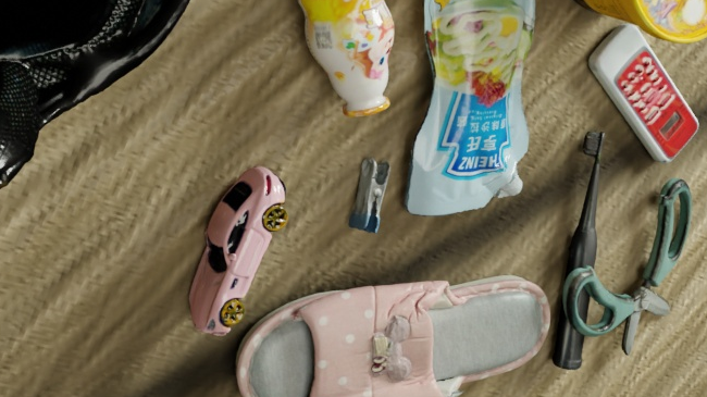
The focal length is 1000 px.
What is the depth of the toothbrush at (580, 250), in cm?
87.9
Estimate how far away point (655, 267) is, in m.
0.889
